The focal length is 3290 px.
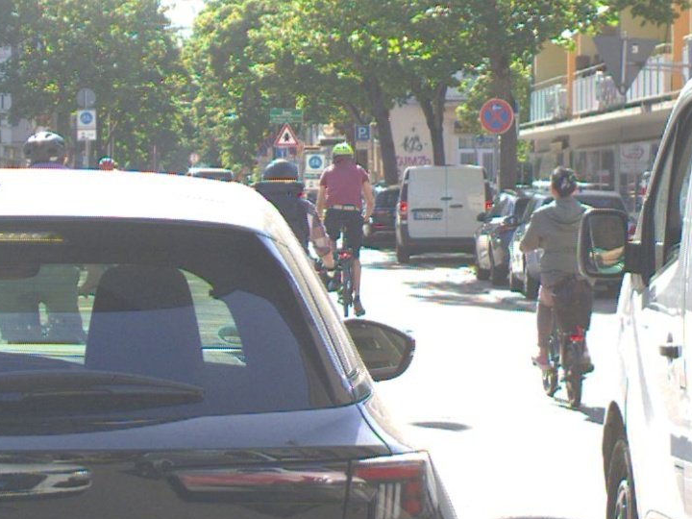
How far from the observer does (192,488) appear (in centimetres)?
528

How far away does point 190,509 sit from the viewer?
5412mm

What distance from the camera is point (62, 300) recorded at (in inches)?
224

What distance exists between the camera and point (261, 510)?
5375mm
